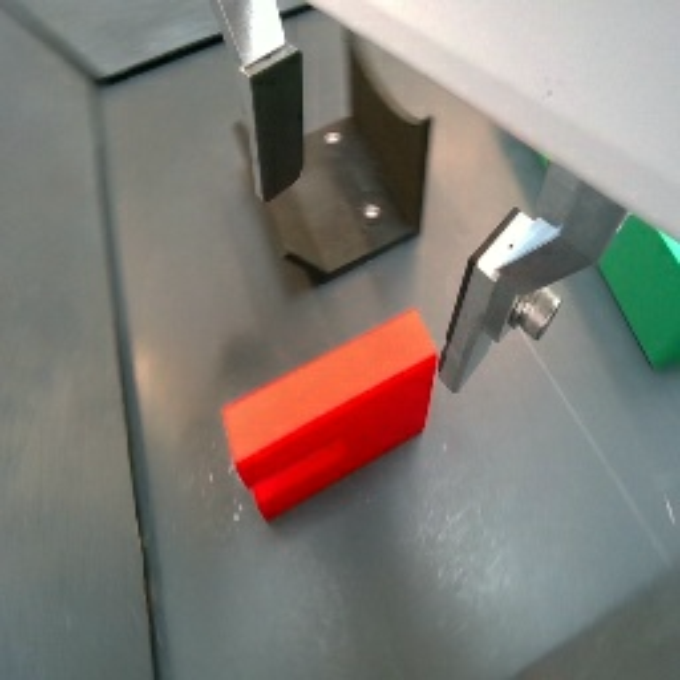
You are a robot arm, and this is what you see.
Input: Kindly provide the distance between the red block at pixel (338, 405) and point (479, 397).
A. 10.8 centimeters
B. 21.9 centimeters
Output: A. 10.8 centimeters
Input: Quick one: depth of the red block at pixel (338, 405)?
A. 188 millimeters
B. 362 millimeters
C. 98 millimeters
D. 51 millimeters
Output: A. 188 millimeters
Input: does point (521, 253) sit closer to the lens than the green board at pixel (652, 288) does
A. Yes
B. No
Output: A. Yes
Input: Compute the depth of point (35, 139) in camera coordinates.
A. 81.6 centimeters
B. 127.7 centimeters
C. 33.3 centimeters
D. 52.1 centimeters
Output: C. 33.3 centimeters
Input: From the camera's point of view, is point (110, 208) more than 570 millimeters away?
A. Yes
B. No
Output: B. No
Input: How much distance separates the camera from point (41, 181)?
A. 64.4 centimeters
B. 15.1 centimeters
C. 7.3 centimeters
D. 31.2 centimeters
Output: D. 31.2 centimeters
